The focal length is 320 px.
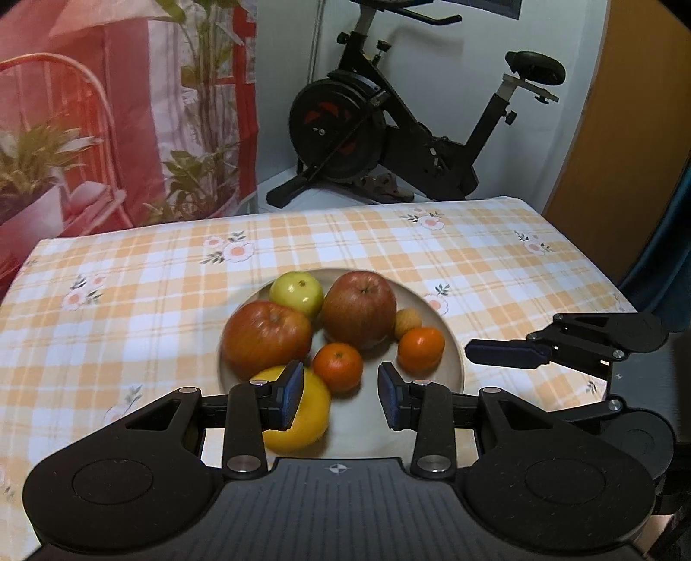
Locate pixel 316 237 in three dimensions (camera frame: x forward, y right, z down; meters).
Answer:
(0.397, -0.027, -0.069)

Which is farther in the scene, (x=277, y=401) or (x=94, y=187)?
(x=94, y=187)

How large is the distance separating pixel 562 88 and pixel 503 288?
115.6cm

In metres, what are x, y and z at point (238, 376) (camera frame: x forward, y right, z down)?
(0.227, -0.074, 0.062)

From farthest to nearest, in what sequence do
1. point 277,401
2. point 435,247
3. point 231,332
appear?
point 435,247
point 231,332
point 277,401

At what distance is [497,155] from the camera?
119.3 cm

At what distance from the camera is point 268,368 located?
216mm

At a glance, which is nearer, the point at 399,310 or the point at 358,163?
the point at 399,310

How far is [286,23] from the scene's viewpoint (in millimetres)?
1032

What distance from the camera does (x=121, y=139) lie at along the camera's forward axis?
47.6 centimetres

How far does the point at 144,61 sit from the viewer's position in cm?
42.5

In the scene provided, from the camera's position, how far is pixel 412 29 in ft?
3.346

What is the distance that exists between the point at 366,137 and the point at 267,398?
1.268 metres

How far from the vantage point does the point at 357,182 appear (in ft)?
4.717

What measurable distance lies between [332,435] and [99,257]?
0.365 metres

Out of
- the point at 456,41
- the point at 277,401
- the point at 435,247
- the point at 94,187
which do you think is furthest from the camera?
the point at 456,41

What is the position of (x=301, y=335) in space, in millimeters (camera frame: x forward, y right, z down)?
(227, -26, 30)

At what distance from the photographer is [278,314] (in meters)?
0.226

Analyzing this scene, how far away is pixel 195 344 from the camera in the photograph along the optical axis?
270 millimetres

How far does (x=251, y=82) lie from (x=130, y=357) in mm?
845

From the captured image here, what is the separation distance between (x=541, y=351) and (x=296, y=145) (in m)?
1.438

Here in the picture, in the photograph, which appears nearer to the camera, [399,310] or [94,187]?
[399,310]

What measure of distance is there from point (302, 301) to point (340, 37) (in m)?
1.218
